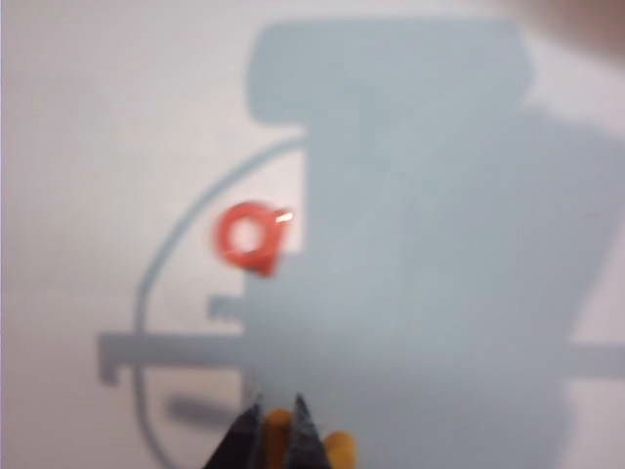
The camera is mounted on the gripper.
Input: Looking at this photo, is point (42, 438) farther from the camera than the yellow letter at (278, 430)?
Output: Yep
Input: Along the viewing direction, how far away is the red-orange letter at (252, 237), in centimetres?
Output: I'd estimate 14.3 centimetres.
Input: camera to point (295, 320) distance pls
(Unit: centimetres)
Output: I'd estimate 14.9 centimetres.
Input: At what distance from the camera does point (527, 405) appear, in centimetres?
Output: It's 14.9 centimetres away.
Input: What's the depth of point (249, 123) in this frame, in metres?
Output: Somewhere near 0.138 metres.
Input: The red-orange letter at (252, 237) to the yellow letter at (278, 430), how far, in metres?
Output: Around 0.062 metres.
